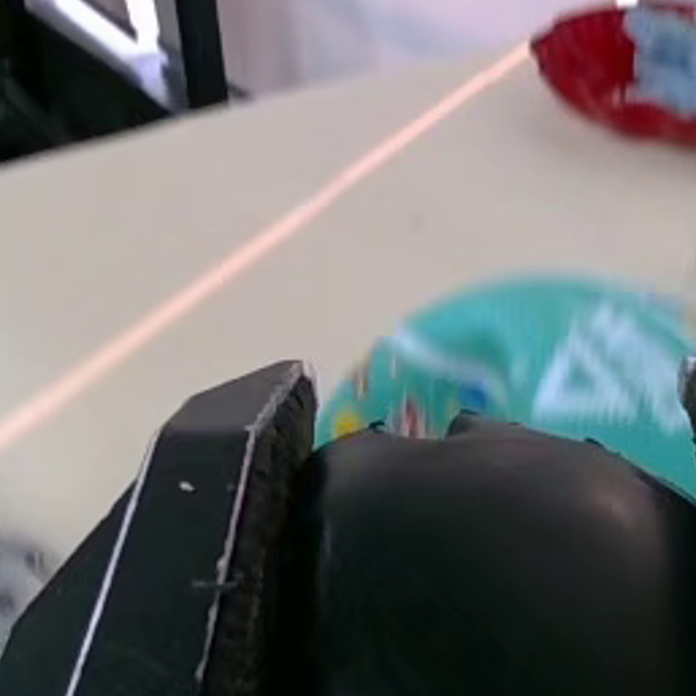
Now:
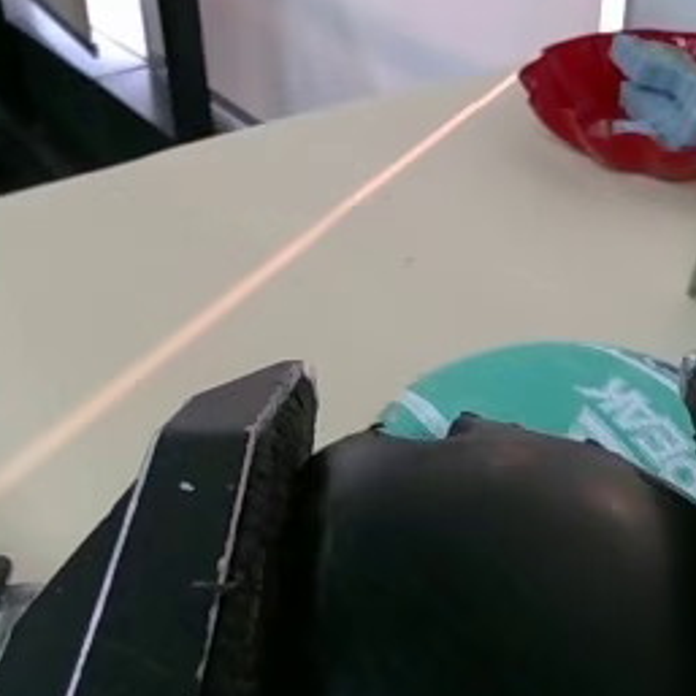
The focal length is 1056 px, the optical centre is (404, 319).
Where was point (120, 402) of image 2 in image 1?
[117, 365]
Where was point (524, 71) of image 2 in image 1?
[534, 43]
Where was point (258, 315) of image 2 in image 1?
[259, 281]
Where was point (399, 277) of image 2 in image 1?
[403, 244]
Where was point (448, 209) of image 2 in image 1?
[454, 178]
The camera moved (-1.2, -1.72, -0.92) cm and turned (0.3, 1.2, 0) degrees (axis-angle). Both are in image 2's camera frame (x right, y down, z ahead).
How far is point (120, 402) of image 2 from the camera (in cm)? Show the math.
Match in image 1: (117, 365)
Lens distortion: small
With the camera's turn undone = (117, 365) rotated by (-0.3, -1.2, 0) degrees = (93, 371)
Disparity in y = 371 − 402 = -31 px
Pixels from centre = 371 − 319 = 52 px
Depth = (focal length × move down − pixels from centre × move ahead) ÷ disparity = (1056 × (-1.72) − 52 × (-0.92)) ÷ (-31) = (-1816.32 − (-47.84)) ÷ (-31) = -1768.48 ÷ (-31) = 57.0 cm
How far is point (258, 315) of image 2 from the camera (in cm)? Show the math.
Match in image 1: (259, 281)
Lens distortion: small
With the camera's turn undone = (259, 281) rotated by (-0.3, -1.2, 0) degrees = (236, 286)
Disparity in y = 286 − 315 = -29 px
Pixels from centre = 286 − 319 = -33 px
Depth = (focal length × move down − pixels from centre × move ahead) ÷ disparity = (1056 × (-1.72) − (-33) × (-0.92)) ÷ (-29) = (-1816.32 − 30.36) ÷ (-29) = -1846.68 ÷ (-29) = 63.7 cm
